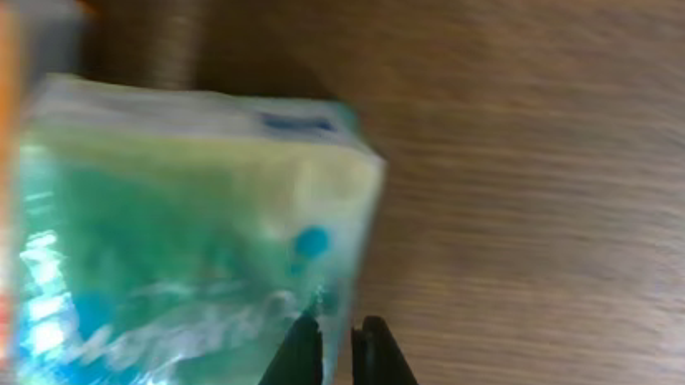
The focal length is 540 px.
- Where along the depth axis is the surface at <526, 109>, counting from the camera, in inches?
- 3.8 inches.
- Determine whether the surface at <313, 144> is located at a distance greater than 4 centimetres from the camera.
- Yes.
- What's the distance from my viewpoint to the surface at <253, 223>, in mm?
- 84 millimetres.
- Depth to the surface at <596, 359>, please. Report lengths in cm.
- 11.3 centimetres.
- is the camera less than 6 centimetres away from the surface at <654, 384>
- No.
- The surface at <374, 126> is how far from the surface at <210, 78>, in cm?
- 3.3 centimetres.
